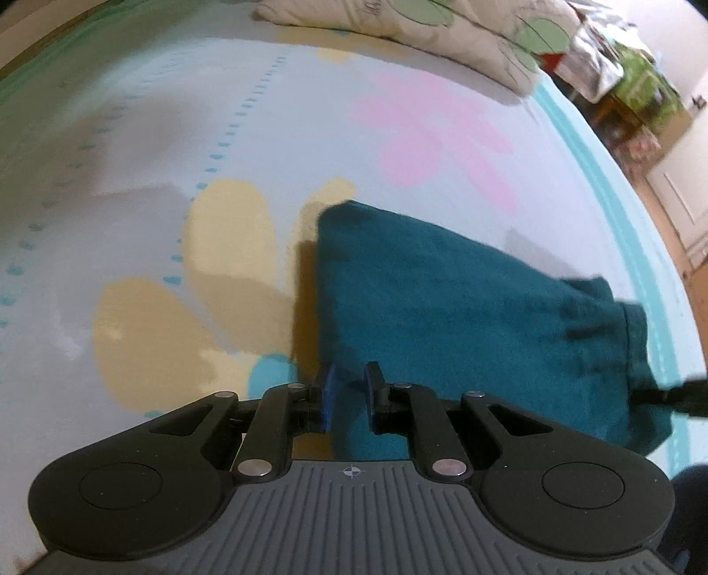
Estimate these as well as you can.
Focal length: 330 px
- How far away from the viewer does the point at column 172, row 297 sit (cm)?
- 18.6 cm.
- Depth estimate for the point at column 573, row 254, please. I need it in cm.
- 31.9 cm.
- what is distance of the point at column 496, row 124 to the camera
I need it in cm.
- 40.9 cm.
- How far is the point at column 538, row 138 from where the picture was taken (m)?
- 0.439 m.
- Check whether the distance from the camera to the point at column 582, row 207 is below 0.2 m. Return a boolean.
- False
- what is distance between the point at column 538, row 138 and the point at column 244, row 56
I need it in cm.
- 47.2 cm.
